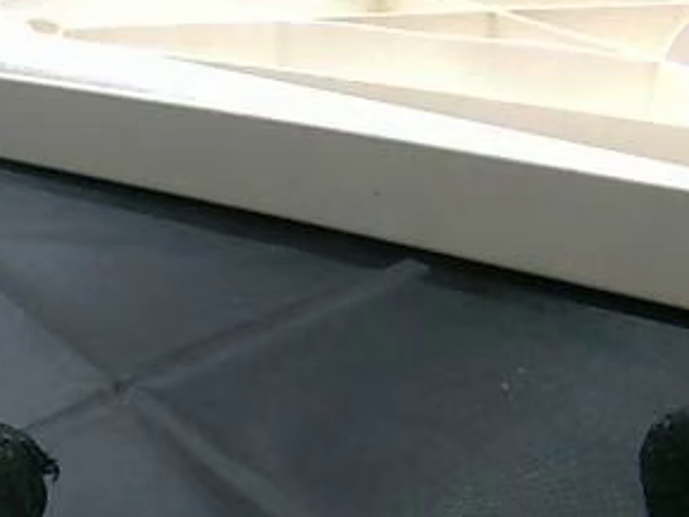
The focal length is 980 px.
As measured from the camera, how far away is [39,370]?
0.845ft

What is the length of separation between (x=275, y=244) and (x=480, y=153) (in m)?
0.075

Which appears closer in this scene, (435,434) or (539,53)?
(435,434)

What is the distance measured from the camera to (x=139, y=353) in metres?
0.266

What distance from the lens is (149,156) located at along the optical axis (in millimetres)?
359

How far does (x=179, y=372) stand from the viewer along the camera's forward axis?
257mm

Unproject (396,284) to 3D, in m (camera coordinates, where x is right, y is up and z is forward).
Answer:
(0.016, -0.008, 0.302)

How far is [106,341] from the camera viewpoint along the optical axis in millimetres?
271

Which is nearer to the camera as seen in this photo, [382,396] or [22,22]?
[382,396]

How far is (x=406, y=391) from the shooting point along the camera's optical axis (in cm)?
24.9

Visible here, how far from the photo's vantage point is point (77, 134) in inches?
14.67

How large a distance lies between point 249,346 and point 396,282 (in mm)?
58

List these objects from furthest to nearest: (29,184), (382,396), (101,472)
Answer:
(29,184) → (382,396) → (101,472)

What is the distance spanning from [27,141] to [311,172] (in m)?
0.131

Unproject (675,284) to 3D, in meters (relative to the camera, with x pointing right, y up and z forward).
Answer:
(0.093, -0.008, 0.280)

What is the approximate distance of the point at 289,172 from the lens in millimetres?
332

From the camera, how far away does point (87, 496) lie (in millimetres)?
211

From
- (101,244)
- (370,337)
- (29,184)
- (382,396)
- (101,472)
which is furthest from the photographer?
(29,184)

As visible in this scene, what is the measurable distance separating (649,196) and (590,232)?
20 millimetres

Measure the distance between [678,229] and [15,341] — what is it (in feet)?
0.616

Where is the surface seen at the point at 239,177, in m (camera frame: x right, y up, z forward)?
(-0.037, 0.028, 0.343)

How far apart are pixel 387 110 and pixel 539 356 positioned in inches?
4.37
